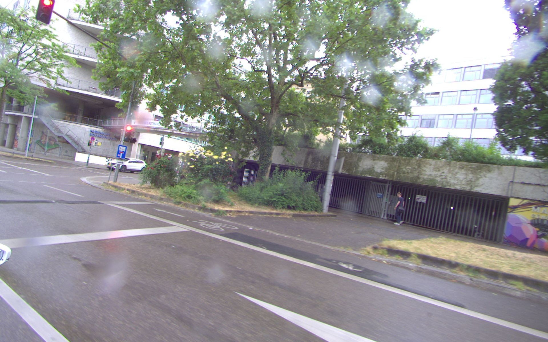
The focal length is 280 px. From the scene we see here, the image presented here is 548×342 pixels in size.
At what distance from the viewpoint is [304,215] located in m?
13.5

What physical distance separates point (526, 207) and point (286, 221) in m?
12.3

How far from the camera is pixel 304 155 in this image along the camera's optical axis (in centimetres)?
2259

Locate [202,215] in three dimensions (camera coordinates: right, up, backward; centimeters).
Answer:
(-249, -119, -959)

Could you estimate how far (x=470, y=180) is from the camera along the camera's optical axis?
15431 millimetres

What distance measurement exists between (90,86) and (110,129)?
7.27 m

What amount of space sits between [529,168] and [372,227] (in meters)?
8.52

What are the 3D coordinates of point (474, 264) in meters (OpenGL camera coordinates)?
(4.49, -1.87, -6.34)

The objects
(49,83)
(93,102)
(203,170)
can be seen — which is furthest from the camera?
(93,102)

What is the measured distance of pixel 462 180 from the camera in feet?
51.3

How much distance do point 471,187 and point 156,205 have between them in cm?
1583

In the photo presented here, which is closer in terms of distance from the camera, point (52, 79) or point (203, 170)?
point (203, 170)

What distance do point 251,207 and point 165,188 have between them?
15.4 feet

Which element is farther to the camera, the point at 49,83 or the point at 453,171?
the point at 49,83

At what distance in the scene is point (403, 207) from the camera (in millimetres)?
16673

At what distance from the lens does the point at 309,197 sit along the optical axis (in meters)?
14.7

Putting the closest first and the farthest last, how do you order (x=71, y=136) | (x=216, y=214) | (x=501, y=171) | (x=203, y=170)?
1. (x=216, y=214)
2. (x=203, y=170)
3. (x=501, y=171)
4. (x=71, y=136)

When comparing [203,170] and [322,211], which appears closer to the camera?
[203,170]

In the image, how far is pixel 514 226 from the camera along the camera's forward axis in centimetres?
1400

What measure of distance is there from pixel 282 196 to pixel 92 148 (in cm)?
3557

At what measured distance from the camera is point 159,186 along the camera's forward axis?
14.0m

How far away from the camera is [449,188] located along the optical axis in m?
15.9

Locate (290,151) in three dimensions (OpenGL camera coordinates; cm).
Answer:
(105, 181, -1937)
